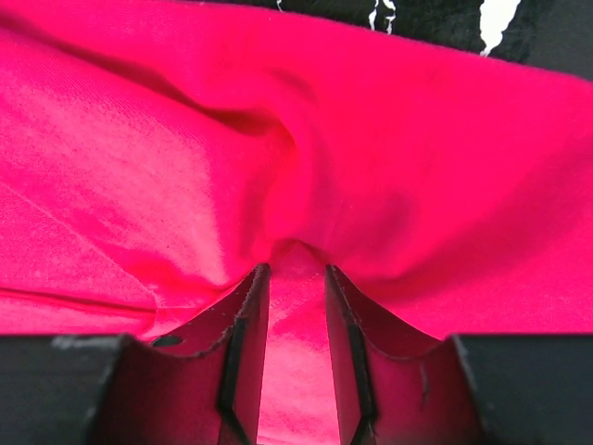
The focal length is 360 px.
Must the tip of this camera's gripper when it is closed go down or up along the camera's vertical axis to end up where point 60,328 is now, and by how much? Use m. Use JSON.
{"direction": "down", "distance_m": 0.033}

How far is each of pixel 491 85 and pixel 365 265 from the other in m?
0.077

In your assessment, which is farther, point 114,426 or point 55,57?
point 55,57

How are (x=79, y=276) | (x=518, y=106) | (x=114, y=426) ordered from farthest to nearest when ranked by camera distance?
(x=79, y=276), (x=518, y=106), (x=114, y=426)

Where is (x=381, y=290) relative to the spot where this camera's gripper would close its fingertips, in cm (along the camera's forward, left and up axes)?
(0.1, -3.5, -0.7)

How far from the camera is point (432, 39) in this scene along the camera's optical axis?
117 millimetres

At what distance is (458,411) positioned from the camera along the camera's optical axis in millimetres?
34

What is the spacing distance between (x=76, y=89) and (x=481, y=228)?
153mm

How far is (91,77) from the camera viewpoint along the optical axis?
0.122m

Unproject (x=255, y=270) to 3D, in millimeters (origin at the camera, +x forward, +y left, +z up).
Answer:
(139, 17, -17)

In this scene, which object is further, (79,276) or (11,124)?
(79,276)

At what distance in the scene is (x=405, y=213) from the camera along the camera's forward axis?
0.135m

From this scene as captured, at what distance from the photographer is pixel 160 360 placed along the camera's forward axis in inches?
1.64

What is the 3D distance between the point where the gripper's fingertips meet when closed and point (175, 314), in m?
0.061

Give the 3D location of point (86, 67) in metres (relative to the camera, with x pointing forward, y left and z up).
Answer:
(0.121, 0.072, 0.054)

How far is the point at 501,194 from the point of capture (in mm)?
130

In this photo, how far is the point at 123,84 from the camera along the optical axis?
0.123m

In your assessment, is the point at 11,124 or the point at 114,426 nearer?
the point at 114,426

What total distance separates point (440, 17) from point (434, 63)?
1.6 cm

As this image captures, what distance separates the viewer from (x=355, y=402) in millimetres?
71

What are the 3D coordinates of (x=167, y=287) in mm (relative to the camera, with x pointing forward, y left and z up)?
(161, 59, -27)

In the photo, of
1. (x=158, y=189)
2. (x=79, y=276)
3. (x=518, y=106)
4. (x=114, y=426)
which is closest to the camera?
(x=114, y=426)

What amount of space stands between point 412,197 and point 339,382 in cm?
7.0

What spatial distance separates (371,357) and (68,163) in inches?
5.52

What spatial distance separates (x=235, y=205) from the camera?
5.42 inches

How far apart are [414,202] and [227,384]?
0.094 m

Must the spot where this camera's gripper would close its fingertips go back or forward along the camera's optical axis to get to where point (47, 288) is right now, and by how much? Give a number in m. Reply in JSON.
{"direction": "forward", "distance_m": 0.028}
